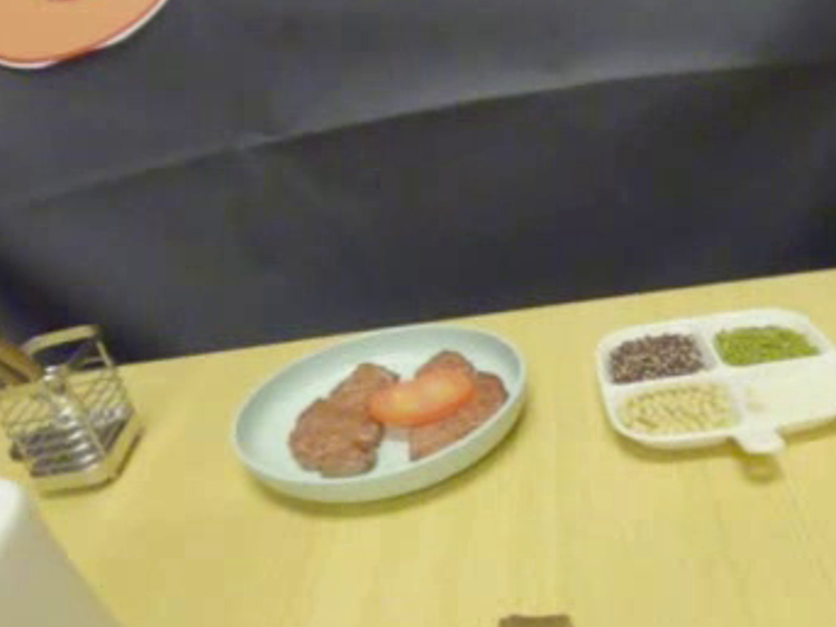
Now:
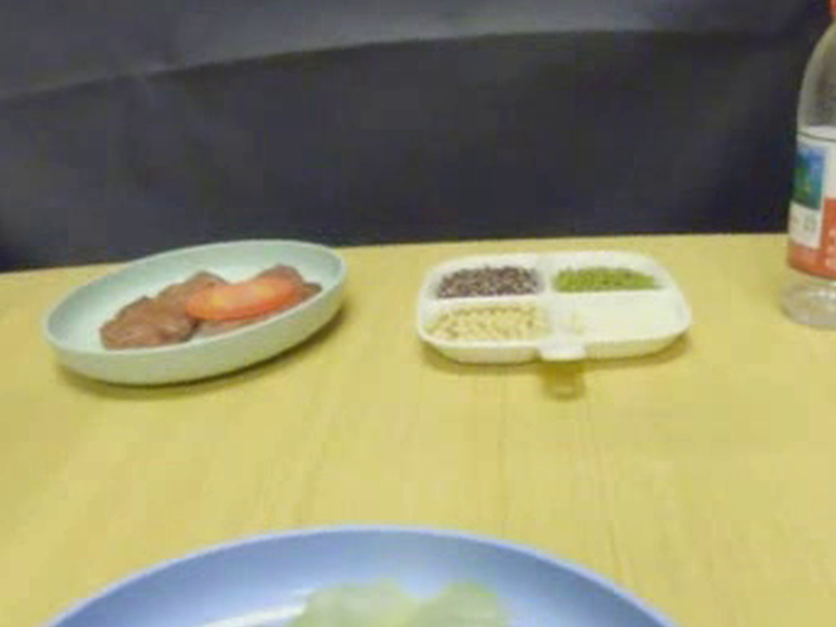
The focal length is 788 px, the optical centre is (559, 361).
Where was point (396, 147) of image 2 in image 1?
[518, 202]
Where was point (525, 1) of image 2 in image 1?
[625, 45]
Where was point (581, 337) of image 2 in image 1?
[767, 419]
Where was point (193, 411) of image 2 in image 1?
[418, 526]
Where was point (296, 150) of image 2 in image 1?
[417, 212]
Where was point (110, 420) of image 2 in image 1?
[338, 542]
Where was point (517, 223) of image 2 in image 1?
[646, 270]
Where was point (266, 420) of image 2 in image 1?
[500, 528]
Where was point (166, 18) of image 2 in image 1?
[260, 89]
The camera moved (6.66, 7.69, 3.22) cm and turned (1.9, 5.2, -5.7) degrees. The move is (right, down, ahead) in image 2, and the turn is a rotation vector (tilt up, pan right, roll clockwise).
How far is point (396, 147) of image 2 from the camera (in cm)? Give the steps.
Same point in image 1: (518, 202)
Lens distortion: too large to triangulate
Estimated depth ≈ 73.1 cm
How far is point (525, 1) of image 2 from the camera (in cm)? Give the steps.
Same point in image 1: (625, 45)
Lens distortion: too large to triangulate
Estimated depth ≈ 69.0 cm
